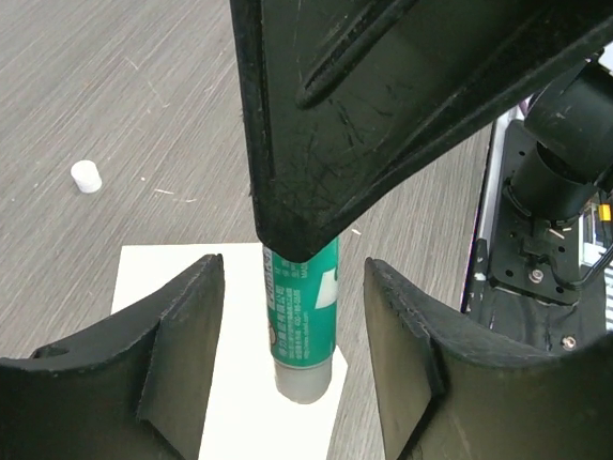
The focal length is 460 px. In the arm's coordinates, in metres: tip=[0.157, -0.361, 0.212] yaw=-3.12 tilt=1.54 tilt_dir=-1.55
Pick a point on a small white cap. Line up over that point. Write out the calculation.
Small white cap: at (302, 383)
Where the gripper would land: (281, 424)
Error right in the picture ≈ 0.002 m
Error up in the picture ≈ -0.038 m (measured parallel to the ground, though from here the point appears above the landing spot)
Picture right, in the arm's axes = (cos(yaw), sin(yaw)) = (cos(-3.12), sin(-3.12)) = (-1.000, -0.022)
Picture up, in the arm's axes = (-sin(yaw), cos(yaw)) = (0.022, -1.000)
Move = error right * picture right + error up * picture up = 0.002 * (-1.000, -0.022) + (-0.038) * (0.022, -1.000) = (-0.003, 0.038) m
New position = tip + move = (0.157, -0.361) + (-0.003, 0.038) = (0.154, -0.323) m
Distance to move = sqrt((-0.003)^2 + 0.038^2) = 0.038 m
Lined up already (within 0.02 m)? 0.038 >= 0.02, so no
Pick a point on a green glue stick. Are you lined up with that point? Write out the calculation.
Green glue stick: at (302, 284)
Where the gripper would land: (281, 424)
Error right in the picture ≈ 0.000 m
Error up in the picture ≈ -0.025 m (measured parallel to the ground, though from here the point appears above the landing spot)
Picture right, in the arm's axes = (cos(yaw), sin(yaw)) = (cos(-3.12), sin(-3.12)) = (-1.000, -0.022)
Picture up, in the arm's axes = (-sin(yaw), cos(yaw)) = (0.022, -1.000)
Move = error right * picture right + error up * picture up = 0.000 * (-1.000, -0.022) + (-0.025) * (0.022, -1.000) = (-0.001, 0.025) m
New position = tip + move = (0.157, -0.361) + (-0.001, 0.025) = (0.156, -0.336) m
Distance to move = sqrt((-0.001)^2 + 0.025^2) = 0.025 m
Lined up (within 0.02 m)? 0.025 >= 0.02, so no
